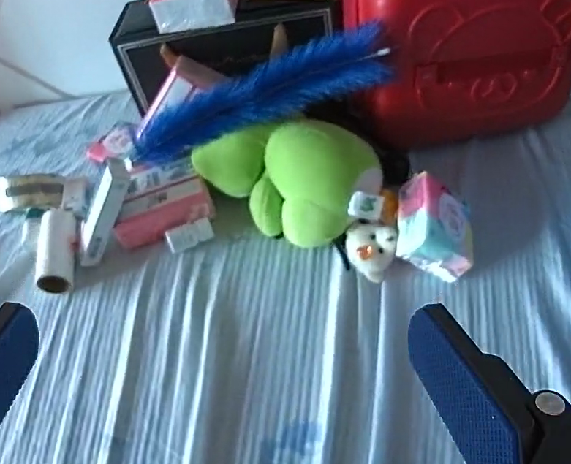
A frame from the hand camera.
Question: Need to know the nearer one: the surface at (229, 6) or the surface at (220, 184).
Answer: The surface at (229, 6)

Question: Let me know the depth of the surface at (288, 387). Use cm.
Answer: 39.8 cm

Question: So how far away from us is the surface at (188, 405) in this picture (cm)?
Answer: 39.7 cm

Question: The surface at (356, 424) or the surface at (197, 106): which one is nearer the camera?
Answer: The surface at (356, 424)

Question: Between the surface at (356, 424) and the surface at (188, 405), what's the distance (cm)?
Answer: 15.4 cm

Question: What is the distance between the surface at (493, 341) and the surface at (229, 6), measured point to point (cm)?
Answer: 42.5 cm

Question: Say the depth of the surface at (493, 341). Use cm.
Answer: 39.3 cm

